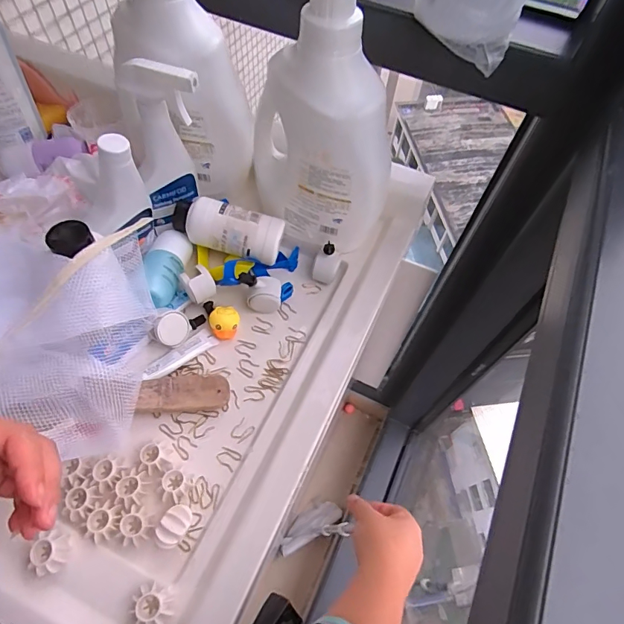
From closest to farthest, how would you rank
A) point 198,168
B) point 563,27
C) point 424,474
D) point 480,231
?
point 563,27 < point 198,168 < point 480,231 < point 424,474

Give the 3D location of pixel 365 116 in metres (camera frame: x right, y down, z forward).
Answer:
(0.053, -0.193, 0.417)

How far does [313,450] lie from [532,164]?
0.415 metres

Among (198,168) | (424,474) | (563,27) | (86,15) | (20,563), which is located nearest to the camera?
(20,563)

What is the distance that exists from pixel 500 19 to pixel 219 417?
0.482 m

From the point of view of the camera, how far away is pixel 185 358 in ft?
1.584

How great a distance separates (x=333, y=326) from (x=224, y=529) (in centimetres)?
24.2

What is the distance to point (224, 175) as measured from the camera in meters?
0.592

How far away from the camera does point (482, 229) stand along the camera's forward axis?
0.617 meters

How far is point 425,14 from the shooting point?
42.3 centimetres

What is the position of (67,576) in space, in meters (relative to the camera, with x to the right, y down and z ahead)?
(-0.218, 0.235, 0.376)

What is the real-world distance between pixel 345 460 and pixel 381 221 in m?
0.962

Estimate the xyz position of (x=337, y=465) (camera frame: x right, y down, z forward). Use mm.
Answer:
(82, 487, 1344)

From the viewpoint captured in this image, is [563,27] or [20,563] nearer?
[20,563]

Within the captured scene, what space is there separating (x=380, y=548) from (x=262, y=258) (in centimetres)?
34.9

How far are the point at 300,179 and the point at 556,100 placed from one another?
0.282 meters

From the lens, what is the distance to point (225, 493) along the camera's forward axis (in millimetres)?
419

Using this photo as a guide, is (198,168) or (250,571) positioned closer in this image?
(250,571)

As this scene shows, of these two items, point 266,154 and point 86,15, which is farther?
point 86,15

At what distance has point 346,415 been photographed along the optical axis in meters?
1.386

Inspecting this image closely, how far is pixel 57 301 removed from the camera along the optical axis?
0.387 meters

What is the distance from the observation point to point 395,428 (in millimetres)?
1221

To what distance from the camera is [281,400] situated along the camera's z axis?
46.9 cm
